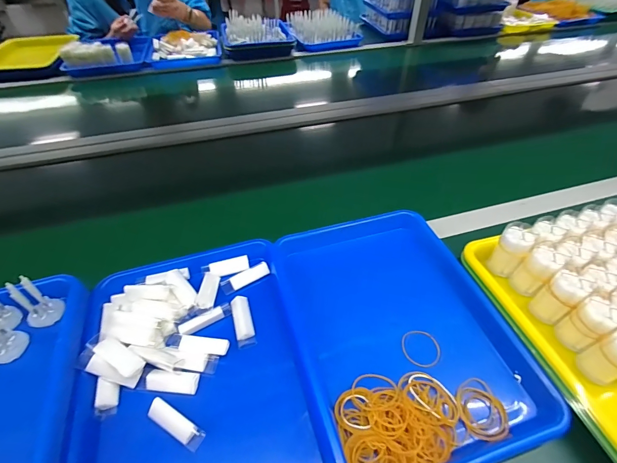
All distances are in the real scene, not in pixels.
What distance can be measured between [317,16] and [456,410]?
1.467 meters

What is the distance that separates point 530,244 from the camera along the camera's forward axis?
1.334 ft

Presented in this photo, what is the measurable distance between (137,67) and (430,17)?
1.117m

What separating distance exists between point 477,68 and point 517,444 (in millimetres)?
1614

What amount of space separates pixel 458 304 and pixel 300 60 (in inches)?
43.27

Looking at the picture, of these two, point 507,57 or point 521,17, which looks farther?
point 507,57

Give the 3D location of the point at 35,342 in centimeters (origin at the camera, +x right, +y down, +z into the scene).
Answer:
(-32.1, 13.0, 37.7)

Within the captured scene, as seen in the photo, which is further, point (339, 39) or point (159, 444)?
point (339, 39)

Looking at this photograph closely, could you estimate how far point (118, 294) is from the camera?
43.3 centimetres

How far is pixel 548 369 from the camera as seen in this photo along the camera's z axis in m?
0.351

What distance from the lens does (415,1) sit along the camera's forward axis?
1.171m

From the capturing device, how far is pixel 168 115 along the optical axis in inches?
52.70

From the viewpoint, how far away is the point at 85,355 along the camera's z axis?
35.8 cm

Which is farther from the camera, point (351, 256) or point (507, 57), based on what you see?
point (507, 57)

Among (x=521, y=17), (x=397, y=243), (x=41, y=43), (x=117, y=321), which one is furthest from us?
(x=521, y=17)

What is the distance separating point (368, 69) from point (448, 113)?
831mm

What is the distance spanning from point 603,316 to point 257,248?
1.338 ft

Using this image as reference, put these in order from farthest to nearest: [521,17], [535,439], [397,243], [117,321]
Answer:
[521,17], [397,243], [117,321], [535,439]

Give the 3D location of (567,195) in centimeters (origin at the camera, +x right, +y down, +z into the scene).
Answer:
(48.9, -6.8, 60.5)

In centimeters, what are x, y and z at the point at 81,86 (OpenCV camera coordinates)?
(-72.4, -46.1, 102.1)

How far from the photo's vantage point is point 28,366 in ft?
1.207

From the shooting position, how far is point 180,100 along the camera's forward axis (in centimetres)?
131.3

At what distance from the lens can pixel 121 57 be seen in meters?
1.010
